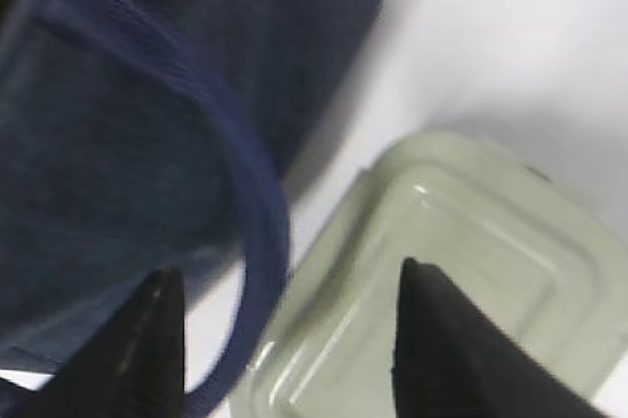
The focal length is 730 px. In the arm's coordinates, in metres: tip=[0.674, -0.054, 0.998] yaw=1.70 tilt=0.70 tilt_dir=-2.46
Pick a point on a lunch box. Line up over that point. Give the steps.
Lunch box: at (471, 235)
Spot straight below the gripper: (480, 289)
Offset right in the picture ≈ 0.006 m
Offset up in the picture ≈ 0.020 m
Picture right, in the arm's axes = (cos(yaw), sin(yaw)) = (cos(1.70), sin(1.70)) = (-0.129, 0.992)
Picture up, in the arm's axes = (-sin(yaw), cos(yaw)) = (-0.992, -0.129)
Move = offset right × picture right + offset up × picture up = 0.006 × (-0.129, 0.992) + 0.020 × (-0.992, -0.129) = (-0.021, 0.003) m
Target = tip + move = (0.674, -0.054) + (-0.021, 0.003) = (0.653, -0.051) m
Distance to move = √((-0.021)² + 0.003²) = 0.021 m
Lined up before the move (within 0.02 m)? 0.021 ≥ 0.02, so no
